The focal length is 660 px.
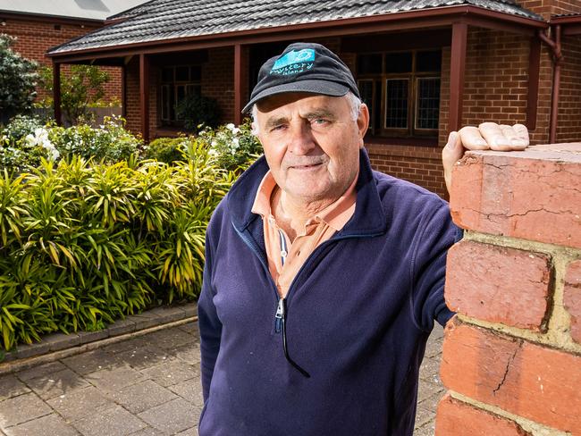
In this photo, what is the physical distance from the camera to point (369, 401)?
5.27ft

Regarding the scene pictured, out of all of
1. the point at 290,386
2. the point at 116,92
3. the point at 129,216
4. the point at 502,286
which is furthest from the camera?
the point at 116,92

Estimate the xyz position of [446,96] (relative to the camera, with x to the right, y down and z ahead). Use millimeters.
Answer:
(2454, -1919, 10344)

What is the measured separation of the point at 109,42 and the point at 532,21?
9855 millimetres

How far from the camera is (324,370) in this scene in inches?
63.1

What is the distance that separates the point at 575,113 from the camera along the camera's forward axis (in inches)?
414

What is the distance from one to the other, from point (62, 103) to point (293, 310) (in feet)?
63.0

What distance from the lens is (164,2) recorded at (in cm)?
1756

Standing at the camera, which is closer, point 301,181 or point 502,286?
point 502,286

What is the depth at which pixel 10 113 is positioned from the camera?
19.5 meters

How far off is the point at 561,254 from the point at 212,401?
4.42ft

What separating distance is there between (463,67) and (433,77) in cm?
227

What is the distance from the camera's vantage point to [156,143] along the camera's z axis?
12.0 m

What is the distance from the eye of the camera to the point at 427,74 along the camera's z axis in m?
10.8

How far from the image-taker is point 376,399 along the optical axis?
1.61 metres

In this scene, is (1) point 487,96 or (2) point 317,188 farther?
(1) point 487,96

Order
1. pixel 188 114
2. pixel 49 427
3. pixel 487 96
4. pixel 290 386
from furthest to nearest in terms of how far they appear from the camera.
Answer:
1. pixel 188 114
2. pixel 487 96
3. pixel 49 427
4. pixel 290 386

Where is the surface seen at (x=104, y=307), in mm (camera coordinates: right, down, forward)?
(-1566, 755, 5523)

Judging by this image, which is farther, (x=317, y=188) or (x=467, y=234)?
(x=317, y=188)

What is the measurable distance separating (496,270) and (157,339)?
4.84 m

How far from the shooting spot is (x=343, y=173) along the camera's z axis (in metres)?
1.76

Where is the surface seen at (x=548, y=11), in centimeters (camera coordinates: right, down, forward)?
(378, -303, 964)

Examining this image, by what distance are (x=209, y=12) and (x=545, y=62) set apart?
7.24 metres
